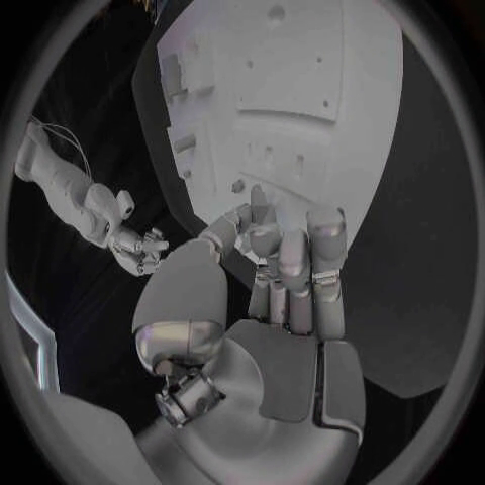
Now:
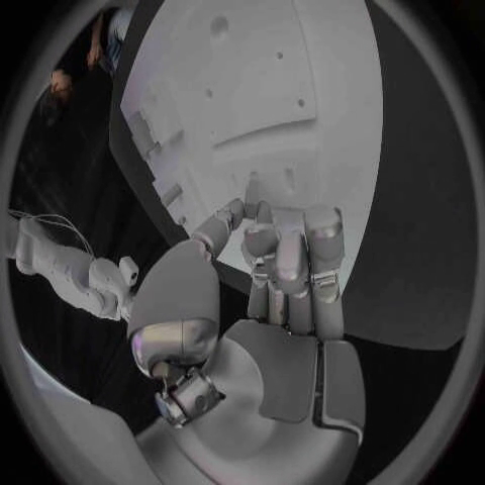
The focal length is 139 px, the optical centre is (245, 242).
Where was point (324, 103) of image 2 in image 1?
[346, 114]
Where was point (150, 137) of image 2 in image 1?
[179, 82]
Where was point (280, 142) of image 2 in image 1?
[299, 131]
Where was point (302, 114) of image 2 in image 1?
[324, 114]
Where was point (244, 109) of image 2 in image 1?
[276, 90]
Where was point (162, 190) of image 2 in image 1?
[174, 137]
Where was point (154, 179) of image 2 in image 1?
[169, 124]
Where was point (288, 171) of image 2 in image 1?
[300, 158]
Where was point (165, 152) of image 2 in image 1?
[189, 101]
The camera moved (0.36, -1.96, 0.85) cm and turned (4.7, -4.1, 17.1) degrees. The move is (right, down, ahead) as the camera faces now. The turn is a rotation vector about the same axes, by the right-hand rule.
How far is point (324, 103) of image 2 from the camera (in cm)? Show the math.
In image 1: (346, 114)
Lens distortion: too large to triangulate
Depth: about 7.5 cm
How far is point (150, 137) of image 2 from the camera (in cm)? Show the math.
In image 1: (179, 82)
Lens distortion: too large to triangulate
Depth: about 16.3 cm
